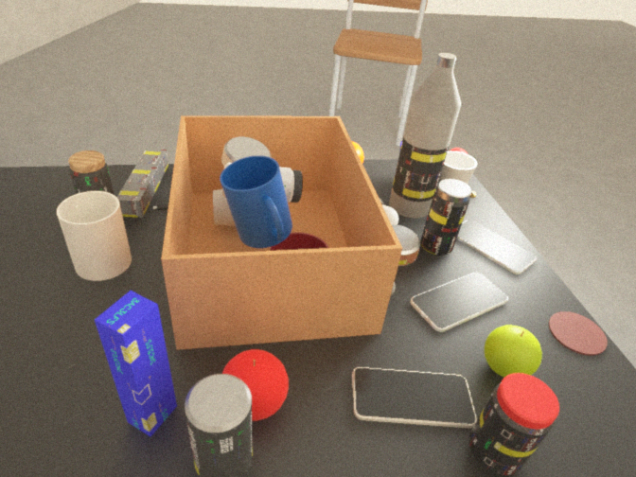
Query: depth of the mug at pixel column 257, row 201
[A] 0.452 metres [B] 0.650 metres
Result: B
Query: At what distance from the camera does the spot at column 95, row 368 appear?
[A] 1.056 metres [B] 3.093 metres [C] 1.807 metres [D] 0.617 metres
Result: D
Query: Could you check which is nearer to the camera, the phone at pixel column 412, row 397 or the spot at column 191, row 186?
[A] the spot at column 191, row 186 [B] the phone at pixel column 412, row 397
Result: B
